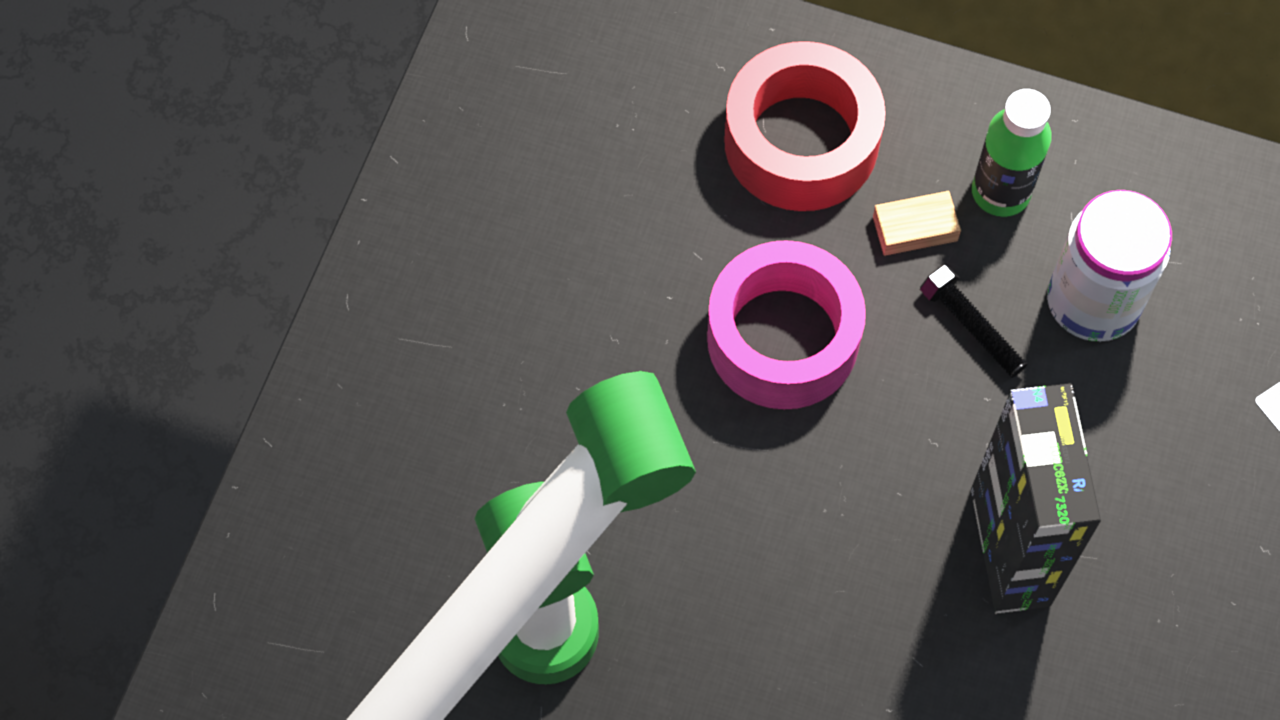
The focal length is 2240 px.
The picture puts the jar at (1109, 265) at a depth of 4.9 feet.
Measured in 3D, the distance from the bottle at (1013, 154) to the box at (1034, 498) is 1.0 feet.
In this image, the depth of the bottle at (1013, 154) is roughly 5.1 feet.
